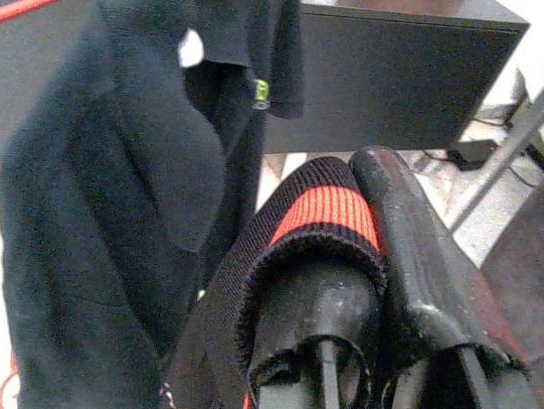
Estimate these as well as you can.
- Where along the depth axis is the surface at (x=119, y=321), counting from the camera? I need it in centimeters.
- 26.6 cm.
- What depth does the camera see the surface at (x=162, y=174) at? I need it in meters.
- The depth is 0.227 m.
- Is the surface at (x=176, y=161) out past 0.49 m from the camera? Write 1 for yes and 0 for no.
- 0
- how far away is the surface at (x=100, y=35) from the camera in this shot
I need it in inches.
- Roughly 6.8 in from the viewpoint.
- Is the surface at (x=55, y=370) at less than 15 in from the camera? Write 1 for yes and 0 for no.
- 1
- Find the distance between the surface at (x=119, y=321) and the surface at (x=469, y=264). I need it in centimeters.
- I'd say 24.9 cm.
